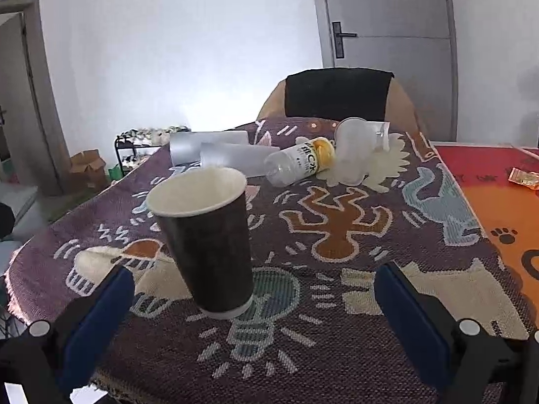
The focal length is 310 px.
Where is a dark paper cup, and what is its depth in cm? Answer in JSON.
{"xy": [221, 241], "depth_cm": 23.4}
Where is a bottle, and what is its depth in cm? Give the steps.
Position in the image: (301, 161)
Edge pixels: (294, 146), (305, 177)
Apparent size = √((305 - 294)² + (177 - 146)²) = 33 px
Physical size ≈ 5.7 cm
Depth = focal length × physical size / apparent size = 310 × 5.7 / 33 = 53.5 cm
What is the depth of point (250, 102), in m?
2.075
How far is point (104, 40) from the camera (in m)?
2.181
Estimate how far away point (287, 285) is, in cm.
31.2
